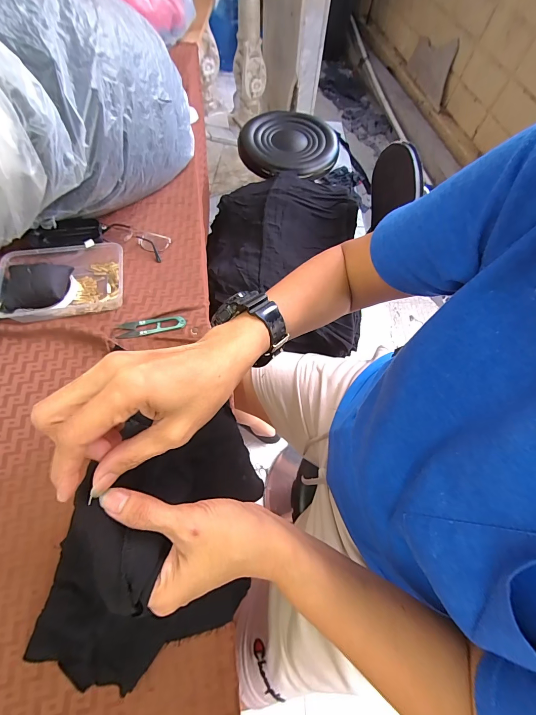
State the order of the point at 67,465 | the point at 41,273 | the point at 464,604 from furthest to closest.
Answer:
1. the point at 41,273
2. the point at 464,604
3. the point at 67,465

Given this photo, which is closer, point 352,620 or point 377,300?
point 352,620

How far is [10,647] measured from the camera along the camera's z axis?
1.087ft

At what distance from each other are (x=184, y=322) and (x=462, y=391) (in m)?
0.382

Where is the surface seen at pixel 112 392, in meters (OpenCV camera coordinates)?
(-0.091, 0.019, 0.185)

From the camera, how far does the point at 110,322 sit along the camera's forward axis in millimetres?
479

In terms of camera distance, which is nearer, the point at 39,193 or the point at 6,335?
the point at 39,193

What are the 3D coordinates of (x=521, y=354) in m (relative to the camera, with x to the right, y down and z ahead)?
(0.182, -0.003, 0.219)

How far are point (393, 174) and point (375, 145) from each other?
1.393m

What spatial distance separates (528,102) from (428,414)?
183.2 centimetres

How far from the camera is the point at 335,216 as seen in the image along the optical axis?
68.1 cm

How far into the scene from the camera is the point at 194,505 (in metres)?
0.229

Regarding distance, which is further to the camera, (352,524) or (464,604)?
(352,524)

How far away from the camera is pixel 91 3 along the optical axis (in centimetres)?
39.4

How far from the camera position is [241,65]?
117.1cm

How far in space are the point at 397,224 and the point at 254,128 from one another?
2.919 ft

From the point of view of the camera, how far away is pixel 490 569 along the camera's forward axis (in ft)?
0.736

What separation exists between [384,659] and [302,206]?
0.724 metres

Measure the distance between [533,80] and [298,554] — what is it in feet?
6.523

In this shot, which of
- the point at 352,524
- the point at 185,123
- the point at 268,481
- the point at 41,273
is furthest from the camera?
the point at 268,481

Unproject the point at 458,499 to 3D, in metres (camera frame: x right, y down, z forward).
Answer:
(0.153, 0.112, 0.252)

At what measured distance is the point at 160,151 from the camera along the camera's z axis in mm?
535

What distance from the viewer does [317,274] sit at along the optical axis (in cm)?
33.0
